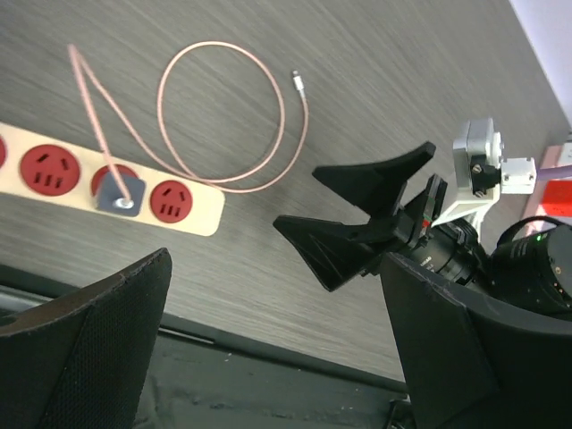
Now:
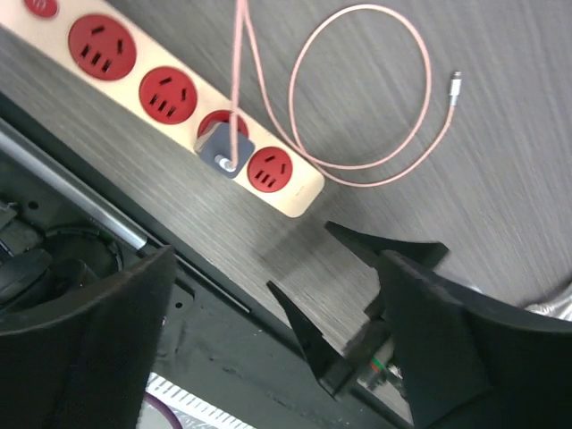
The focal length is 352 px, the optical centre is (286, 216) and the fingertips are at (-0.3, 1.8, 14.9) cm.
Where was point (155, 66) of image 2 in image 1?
[28, 148]
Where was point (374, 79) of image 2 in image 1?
[229, 98]
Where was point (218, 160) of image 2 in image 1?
[115, 203]
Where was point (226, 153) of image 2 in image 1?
[118, 193]
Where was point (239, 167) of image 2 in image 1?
[136, 202]
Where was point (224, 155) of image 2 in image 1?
[118, 196]
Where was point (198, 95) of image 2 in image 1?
[79, 160]
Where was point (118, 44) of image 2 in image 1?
out of view
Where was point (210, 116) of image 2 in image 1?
[97, 174]
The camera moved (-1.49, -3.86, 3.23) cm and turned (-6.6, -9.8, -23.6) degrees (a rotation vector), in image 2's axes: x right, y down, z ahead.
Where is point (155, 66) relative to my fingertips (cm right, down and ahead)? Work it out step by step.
In image 1: (28, 148)
Lens distortion: small
Corrected for the turn = (28, 148) rotated by (6.6, 9.8, 23.6) degrees = (153, 32)
Parallax in y = 32 − 66 = -34 px
Pixels from centre = 32 − 216 = -184 px
Depth = (focal length × move down − pixels from centre × move ahead) ÷ parallax = (352 × (-3.86) − (-184) × 3.23) ÷ (-34) = (-1358.72 − (-594.32)) ÷ (-34) = -764.4 ÷ (-34) = 22.5 cm
Right of the camera ≈ -8.5 cm
Down from the camera ≈ -9.7 cm
From the fingertips = (right, down, depth) − fingertips = (-8.5, -9.7, 22.5) − (-0.3, 1.8, 14.9) = (-8.2, -11.5, 7.6) cm
Would closing now pinch that exact spot? no
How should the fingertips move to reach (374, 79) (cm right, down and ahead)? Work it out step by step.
In image 1: (229, 98)
Lens distortion: small
Corrected for the turn = (229, 98) rotated by (6.6, 9.8, 23.6) degrees = (350, 51)
Parallax in y = 51 − 79 = -28 px
Pixels from centre = 51 − 216 = -165 px
Depth = (focal length × move down − pixels from centre × move ahead) ÷ parallax = (352 × (-3.86) − (-165) × 3.23) ÷ (-28) = (-1358.72 − (-532.95)) ÷ (-28) = -825.77 ÷ (-28) = 29.5 cm
Right of the camera = (x − centre x) × depth ÷ focal length = (374 − 286) × 29.5 ÷ 352 = 7.4 cm
Down from the camera = (y − centre y) × depth ÷ focal length = (79 − 216) × 29.5 ÷ 352 = -11.5 cm
From the fingertips = (right, down, depth) − fingertips = (7.4, -11.5, 29.5) − (-0.3, 1.8, 14.9) = (7.7, -13.3, 14.6) cm
Would closing now pinch that exact spot? no
